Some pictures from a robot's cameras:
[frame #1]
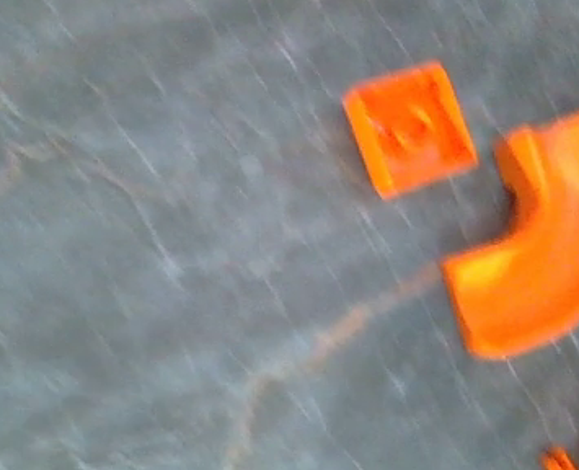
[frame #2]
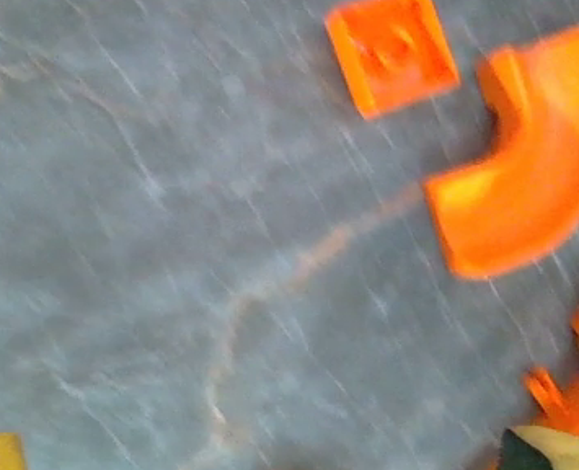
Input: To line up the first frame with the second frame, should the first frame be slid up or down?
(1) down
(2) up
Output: 2
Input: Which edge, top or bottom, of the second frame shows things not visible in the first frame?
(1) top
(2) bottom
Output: 2
